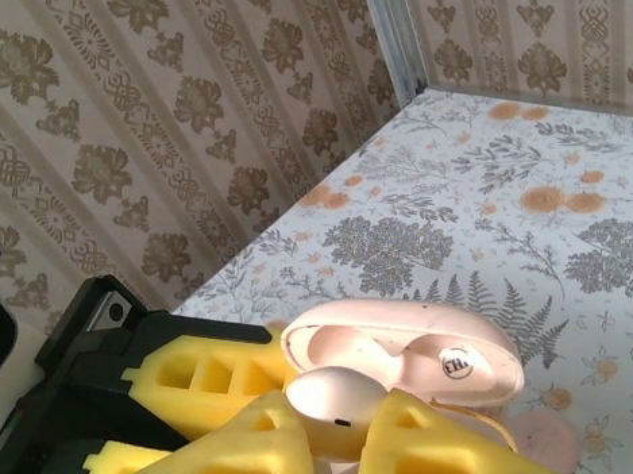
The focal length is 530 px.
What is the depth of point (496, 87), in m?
0.755
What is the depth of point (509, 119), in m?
0.658
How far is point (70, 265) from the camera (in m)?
0.603
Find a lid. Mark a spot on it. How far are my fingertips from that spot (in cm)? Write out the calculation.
Where the fingertips would meet: pixel (334, 426), depth ≈ 9.3 cm
Lid: pixel (442, 353), depth ≈ 11.4 cm
Forward = object depth - fingertip depth = 11.4 - 9.3 = 2.1 cm
Right of the fingertips ≈ 2.4 cm
Down from the fingertips ≈ -0.8 cm
Distance = √(forward² + right² + down²) = √(2.1² + 2.4² + (-0.8)²) = 3.3 cm
